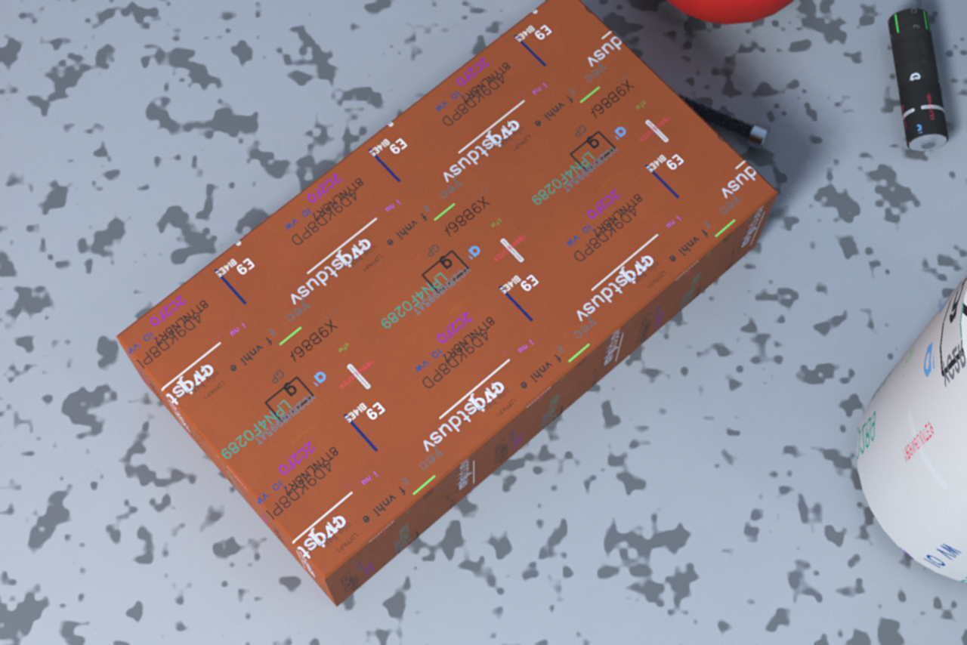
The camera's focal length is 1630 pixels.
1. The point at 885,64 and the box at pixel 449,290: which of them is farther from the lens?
point at 885,64
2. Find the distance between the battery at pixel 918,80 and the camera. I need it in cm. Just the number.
57.3
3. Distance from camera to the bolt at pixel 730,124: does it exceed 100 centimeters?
no
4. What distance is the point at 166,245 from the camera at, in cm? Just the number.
56.5
